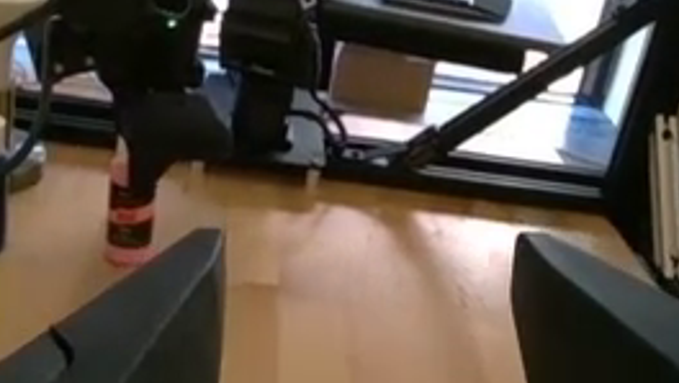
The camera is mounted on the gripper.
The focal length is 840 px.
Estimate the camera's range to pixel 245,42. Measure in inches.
Approximately 28.6 inches

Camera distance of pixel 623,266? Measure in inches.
Approximately 29.7 inches

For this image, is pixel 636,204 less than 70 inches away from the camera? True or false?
True

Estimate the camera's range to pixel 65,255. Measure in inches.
Approximately 23.7 inches

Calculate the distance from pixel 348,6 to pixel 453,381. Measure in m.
Approximately 0.704 meters

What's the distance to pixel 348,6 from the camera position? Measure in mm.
Approximately 1150 millimeters

